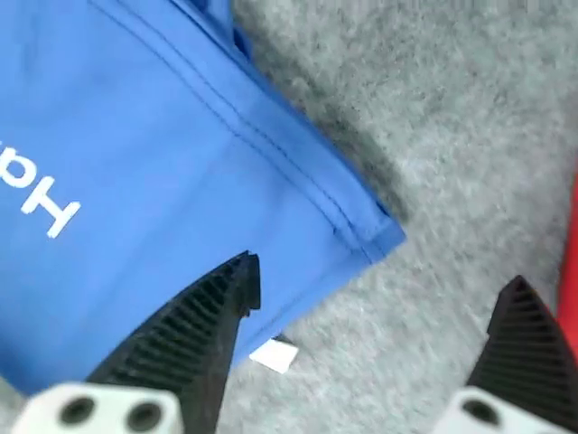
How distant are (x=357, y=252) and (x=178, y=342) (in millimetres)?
87

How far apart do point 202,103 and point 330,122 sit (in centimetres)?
4.8

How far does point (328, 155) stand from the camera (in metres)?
0.151

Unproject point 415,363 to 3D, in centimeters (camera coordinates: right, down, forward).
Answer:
(5.5, 6.4, 17.2)

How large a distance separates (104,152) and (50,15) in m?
0.053

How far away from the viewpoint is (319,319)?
17.4 centimetres

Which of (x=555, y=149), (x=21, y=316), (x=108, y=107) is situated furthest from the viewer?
(x=21, y=316)

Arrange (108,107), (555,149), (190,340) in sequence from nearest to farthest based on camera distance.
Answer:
(190,340) < (555,149) < (108,107)

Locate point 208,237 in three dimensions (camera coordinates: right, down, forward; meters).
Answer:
(-0.031, 0.011, 0.170)

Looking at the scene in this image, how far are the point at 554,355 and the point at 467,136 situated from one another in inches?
3.11

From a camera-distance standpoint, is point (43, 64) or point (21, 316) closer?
point (43, 64)

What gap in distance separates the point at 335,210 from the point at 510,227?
0.206 feet

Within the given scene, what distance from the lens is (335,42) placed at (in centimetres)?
14.0

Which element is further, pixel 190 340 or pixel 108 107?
pixel 108 107

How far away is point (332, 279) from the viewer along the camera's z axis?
0.546ft

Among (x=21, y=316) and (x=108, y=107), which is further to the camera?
(x=21, y=316)

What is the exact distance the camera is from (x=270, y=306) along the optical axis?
0.575 feet

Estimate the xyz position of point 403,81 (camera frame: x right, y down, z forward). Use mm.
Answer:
(41, -44, 140)

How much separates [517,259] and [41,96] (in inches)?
7.61

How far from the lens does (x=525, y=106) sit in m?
0.136

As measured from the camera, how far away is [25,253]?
189 mm

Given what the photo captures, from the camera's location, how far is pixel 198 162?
0.161 m

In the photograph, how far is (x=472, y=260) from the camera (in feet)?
0.509
